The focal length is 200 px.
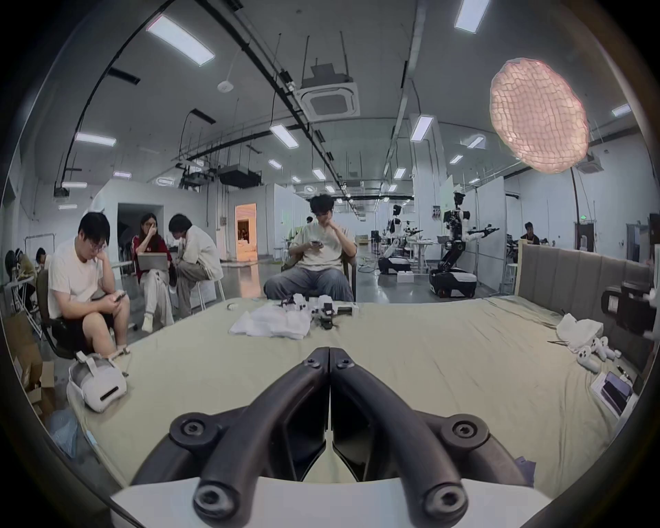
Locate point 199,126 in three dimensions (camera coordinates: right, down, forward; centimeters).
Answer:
(-419.7, -441.4, 424.9)

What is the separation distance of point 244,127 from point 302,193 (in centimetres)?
385.2

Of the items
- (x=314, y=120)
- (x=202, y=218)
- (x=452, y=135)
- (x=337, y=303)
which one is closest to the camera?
(x=337, y=303)

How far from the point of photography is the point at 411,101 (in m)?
3.934

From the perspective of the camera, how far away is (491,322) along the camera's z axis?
2.185ft

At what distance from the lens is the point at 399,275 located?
11.374 feet

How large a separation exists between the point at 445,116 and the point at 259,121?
5.753m

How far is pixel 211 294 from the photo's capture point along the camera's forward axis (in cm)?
239.9

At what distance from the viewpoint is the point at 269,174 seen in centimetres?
725.8

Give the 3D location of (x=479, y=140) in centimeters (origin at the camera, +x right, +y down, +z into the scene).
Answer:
(534.3, -446.7, 466.5)

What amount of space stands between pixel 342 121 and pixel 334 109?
10.726ft

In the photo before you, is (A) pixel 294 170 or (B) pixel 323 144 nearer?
(B) pixel 323 144

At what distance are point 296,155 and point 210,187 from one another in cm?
365.6

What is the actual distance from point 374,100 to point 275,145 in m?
3.820

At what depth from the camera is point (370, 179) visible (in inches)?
302.22

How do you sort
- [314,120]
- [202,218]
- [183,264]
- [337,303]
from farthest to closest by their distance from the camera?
[202,218] > [314,120] > [183,264] > [337,303]

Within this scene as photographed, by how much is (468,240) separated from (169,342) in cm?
313.0

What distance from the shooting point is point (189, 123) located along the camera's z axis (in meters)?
3.998

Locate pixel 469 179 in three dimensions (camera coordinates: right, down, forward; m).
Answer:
(5.438, -3.324, 5.894)

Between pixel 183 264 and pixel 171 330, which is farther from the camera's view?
pixel 183 264

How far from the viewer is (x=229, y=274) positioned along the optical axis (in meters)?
4.774

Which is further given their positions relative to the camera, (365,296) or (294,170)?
(294,170)

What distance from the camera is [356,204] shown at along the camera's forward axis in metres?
7.388
